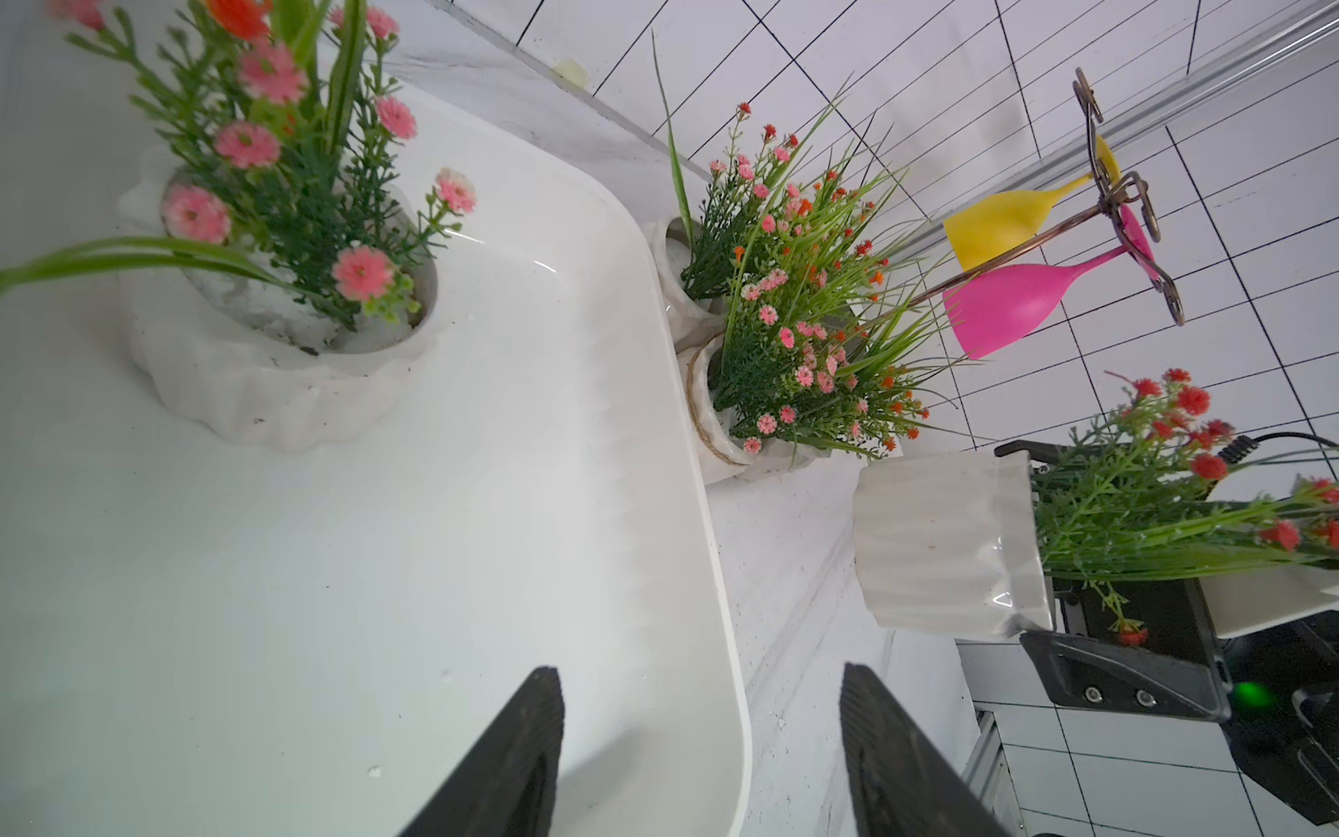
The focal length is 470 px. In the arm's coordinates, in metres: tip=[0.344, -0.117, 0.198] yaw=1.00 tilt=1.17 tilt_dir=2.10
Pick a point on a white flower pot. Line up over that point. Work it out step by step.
White flower pot: pixel (950, 577)
Spot straight below the gripper: (394, 686)
Offset right in the image: about 0.176 m
Offset up in the image: about 0.043 m
Image right, in the arm's axes = (cos(yaw), sin(yaw)) = (cos(1.00), sin(1.00)) = (0.540, 0.841)
Image up, in the arm's axes = (-sin(yaw), cos(yaw)) = (-0.841, 0.540)
Move = offset right * image right + offset up * image up = 0.176 * (0.540, 0.841) + 0.043 * (-0.841, 0.540) = (0.059, 0.171) m
Goal = tip + move = (0.344, -0.117) + (0.059, 0.171) = (0.403, 0.054) m
Distance to move = sqrt(0.059^2 + 0.171^2) = 0.181 m
Lined up before the move (within 0.02 m)? 0.181 >= 0.02, so no
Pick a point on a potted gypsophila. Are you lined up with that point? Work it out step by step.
Potted gypsophila: pixel (281, 323)
Spot straight below the gripper: (394, 686)
Offset right in the image: about -0.082 m
Offset up in the image: about 0.096 m
Image right, in the arm's axes = (cos(yaw), sin(yaw)) = (cos(1.00), sin(1.00)) = (0.540, 0.841)
Image up, in the arm's axes = (-sin(yaw), cos(yaw)) = (-0.841, 0.540)
Move = offset right * image right + offset up * image up = -0.082 * (0.540, 0.841) + 0.096 * (-0.841, 0.540) = (-0.125, -0.017) m
Goal = tip + move = (0.344, -0.117) + (-0.125, -0.017) = (0.219, -0.134) m
Distance to move = sqrt((-0.125)^2 + (-0.017)^2) = 0.126 m
Lined up (within 0.02 m)? 0.126 >= 0.02, so no
